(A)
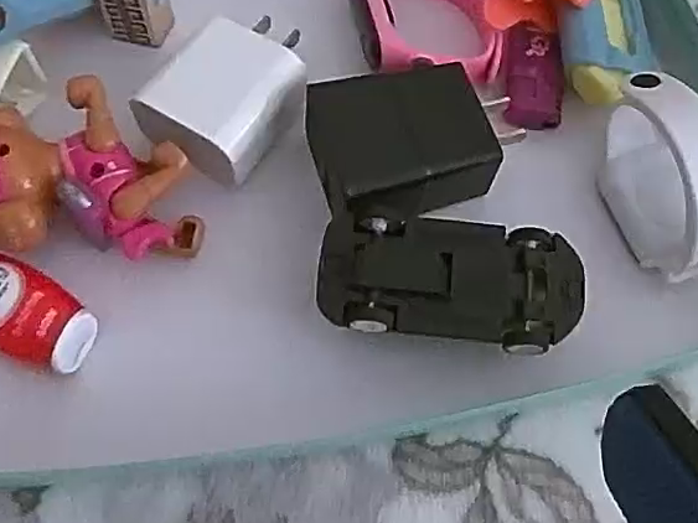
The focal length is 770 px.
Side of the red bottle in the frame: left.
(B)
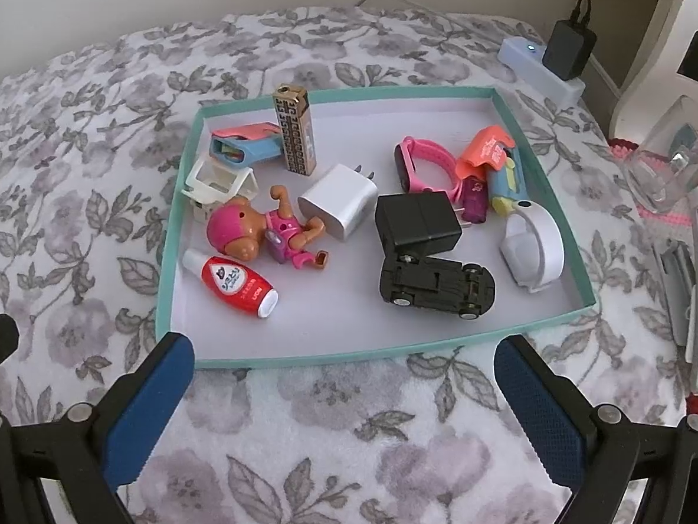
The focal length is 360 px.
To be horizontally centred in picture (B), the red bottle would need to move right.
